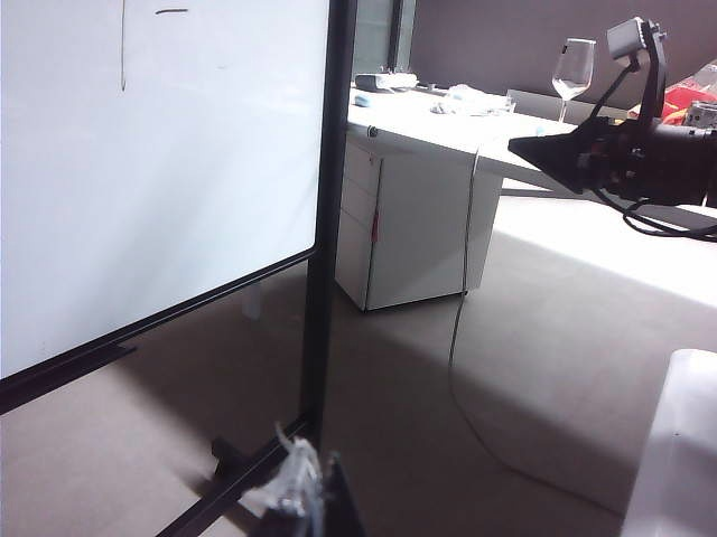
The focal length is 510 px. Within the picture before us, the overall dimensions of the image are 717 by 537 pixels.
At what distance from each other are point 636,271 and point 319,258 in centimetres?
215.8

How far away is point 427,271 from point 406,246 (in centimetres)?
15.9

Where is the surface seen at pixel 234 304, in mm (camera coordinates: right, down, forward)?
(-497, 131, 1897)

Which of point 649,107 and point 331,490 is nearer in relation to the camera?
point 331,490

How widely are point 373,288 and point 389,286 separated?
0.065 meters

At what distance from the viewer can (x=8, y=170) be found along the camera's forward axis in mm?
385

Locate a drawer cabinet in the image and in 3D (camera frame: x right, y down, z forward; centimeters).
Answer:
(415,224), at (16.5, -16.0, 177.9)

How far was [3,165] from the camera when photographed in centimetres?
38.1

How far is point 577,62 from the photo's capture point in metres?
1.068

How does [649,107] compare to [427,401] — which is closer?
[649,107]

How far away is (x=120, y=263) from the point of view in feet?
1.615

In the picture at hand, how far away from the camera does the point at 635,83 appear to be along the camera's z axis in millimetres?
1385

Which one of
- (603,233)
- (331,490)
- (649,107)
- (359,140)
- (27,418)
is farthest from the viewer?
(603,233)

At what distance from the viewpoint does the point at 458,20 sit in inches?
67.23

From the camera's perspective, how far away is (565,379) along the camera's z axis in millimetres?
1644

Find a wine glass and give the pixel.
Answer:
[573,68]

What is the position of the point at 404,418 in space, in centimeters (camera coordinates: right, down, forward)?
(10.3, 41.5, 141.5)

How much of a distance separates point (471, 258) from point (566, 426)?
738 mm

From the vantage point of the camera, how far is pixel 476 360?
1.690 m

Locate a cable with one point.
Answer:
(453, 348)
